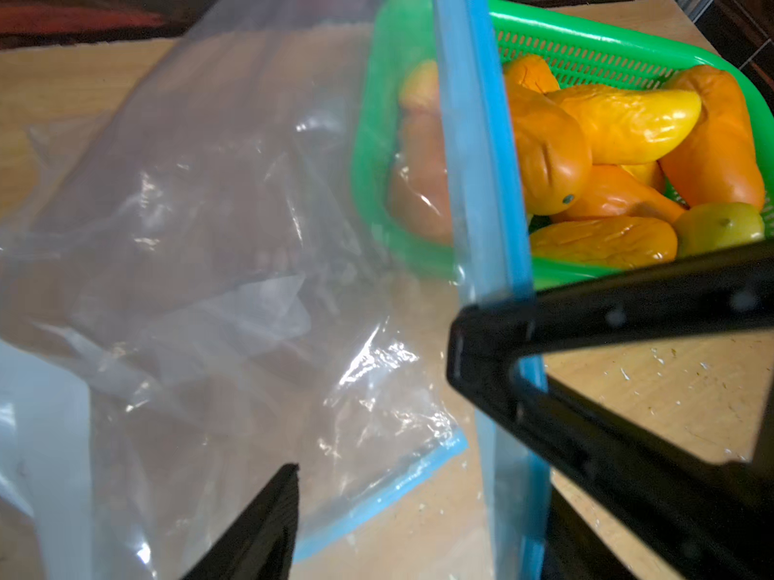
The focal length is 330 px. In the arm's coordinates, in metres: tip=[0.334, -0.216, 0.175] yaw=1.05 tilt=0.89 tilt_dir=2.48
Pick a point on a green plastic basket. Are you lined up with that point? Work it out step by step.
Green plastic basket: at (579, 45)
Going straight down, the gripper lands at: (366, 458)
Offset right in the image ≈ 0.190 m
Offset up in the image ≈ 0.344 m
Image right, in the arm's axes = (cos(yaw), sin(yaw)) = (cos(1.05), sin(1.05)) = (0.498, 0.867)
Image up, in the arm's axes = (-sin(yaw), cos(yaw)) = (-0.867, 0.498)
Move = offset right × image right + offset up × image up = 0.190 × (0.498, 0.867) + 0.344 × (-0.867, 0.498) = (-0.204, 0.336) m
Goal = tip + move = (0.334, -0.216) + (-0.204, 0.336) = (0.130, 0.120) m
Distance to move = √((-0.204)² + 0.336²) = 0.393 m
Lined up (within 0.02 m)? 0.393 ≥ 0.02, so no
